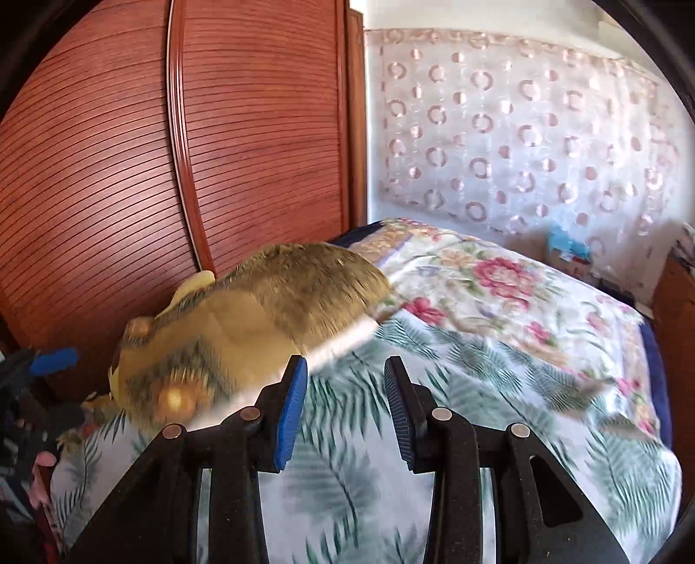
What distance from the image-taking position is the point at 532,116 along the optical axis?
40.51 inches

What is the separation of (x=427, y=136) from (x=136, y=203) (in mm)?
1730

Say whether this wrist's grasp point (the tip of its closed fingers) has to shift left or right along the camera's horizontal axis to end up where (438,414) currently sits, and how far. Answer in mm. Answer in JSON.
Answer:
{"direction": "right", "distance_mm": 29}

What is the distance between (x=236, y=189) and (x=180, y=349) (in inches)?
25.47

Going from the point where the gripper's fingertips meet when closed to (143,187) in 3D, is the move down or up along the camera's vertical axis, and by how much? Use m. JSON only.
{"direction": "up", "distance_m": 0.312}

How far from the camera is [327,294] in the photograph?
0.244 meters

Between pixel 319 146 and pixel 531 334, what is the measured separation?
0.958 meters

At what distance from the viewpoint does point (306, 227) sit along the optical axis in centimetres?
99.9

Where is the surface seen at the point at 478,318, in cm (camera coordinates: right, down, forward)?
(38.5, 6.6, 71.0)

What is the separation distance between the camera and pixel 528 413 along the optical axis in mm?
195

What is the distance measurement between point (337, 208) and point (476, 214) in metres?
1.070

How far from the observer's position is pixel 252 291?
26.0 cm

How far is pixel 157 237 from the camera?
582 mm

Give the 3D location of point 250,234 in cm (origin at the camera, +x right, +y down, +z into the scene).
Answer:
(-30.1, -19.6, 80.6)

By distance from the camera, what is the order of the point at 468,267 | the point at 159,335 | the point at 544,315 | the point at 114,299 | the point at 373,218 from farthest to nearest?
the point at 373,218
the point at 468,267
the point at 544,315
the point at 114,299
the point at 159,335

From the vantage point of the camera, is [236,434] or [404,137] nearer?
[236,434]

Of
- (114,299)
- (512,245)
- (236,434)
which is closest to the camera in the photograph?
(236,434)

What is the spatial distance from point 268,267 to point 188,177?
50.1 cm

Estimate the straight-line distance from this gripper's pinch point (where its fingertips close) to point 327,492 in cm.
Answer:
11.4

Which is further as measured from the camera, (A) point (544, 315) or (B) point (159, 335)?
(A) point (544, 315)

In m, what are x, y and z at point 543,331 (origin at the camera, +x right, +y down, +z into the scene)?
(0.594, 0.108, 0.643)

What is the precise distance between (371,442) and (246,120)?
0.825 metres

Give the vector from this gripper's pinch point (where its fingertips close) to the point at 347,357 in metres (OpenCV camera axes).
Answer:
(0.001, 0.027, 0.142)

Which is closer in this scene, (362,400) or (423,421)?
(423,421)

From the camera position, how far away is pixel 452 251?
1.043 m

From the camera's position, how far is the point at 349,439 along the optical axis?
19.8 cm

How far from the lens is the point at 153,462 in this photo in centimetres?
5.2
